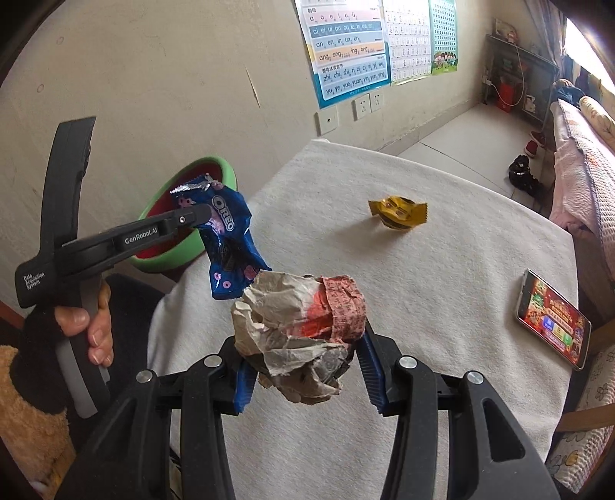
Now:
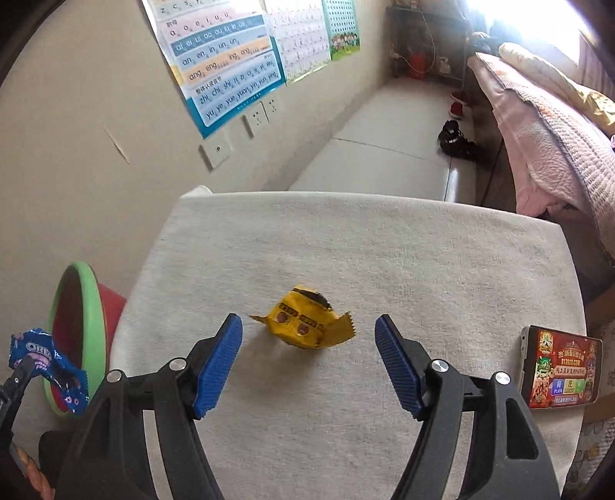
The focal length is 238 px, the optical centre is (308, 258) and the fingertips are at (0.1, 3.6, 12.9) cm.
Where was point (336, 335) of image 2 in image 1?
[417, 215]
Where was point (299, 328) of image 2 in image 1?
[397, 212]
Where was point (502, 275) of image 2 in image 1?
[516, 238]
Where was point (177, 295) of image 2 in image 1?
[306, 191]
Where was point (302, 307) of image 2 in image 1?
[400, 204]
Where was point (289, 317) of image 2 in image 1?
[392, 206]
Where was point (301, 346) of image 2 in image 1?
[395, 221]
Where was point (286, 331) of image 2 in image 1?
[389, 211]
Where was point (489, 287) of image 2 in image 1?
[506, 240]
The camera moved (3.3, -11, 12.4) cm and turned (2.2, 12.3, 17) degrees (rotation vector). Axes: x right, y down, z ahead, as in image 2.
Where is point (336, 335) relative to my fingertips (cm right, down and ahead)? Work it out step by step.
Same point in image 1: (417, 215)
Lens distortion: too large to triangulate
Estimated depth: about 14.0 cm
Right of the camera: about 1.7 cm
Down from the camera: about 4.7 cm
Offset = (right, down, depth) - fingertips = (1.7, 4.7, 14.0) - (0.1, 3.6, 12.9) = (1.6, 1.1, 1.1) cm
If I closed now, would that point be between the fingertips? maybe
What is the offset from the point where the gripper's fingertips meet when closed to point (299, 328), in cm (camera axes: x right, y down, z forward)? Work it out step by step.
Same point in image 1: (397, 212)
Lens distortion: too large to triangulate
Estimated depth: about 15.0 cm
Right of the camera: about -0.5 cm
Down from the camera: about 4.6 cm
Offset = (right, down, depth) - fingertips = (-0.5, 4.6, 15.0) - (0.1, 3.6, 12.9) = (-0.6, 1.0, 2.1) cm
If I closed now, would that point be between the fingertips? no
